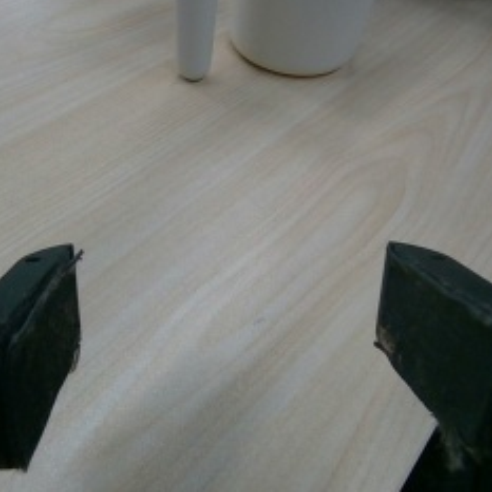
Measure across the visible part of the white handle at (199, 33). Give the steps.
Physical size ~ 1.7 cm
Edges: (178, 33), (214, 33)
Size in pixels = 214 - 178 = 36 px
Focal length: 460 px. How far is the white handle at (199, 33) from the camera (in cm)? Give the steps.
Distance from the camera = focal length * physical size / size in pixels = 460 * 1.7 / 36 = 21.7 cm
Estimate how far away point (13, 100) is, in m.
0.216
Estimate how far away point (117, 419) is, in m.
0.126
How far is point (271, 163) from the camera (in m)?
0.197
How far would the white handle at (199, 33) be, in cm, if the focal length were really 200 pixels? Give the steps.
Distance from the camera = focal length * physical size / size in pixels = 200 * 1.7 / 36 = 9.4 cm
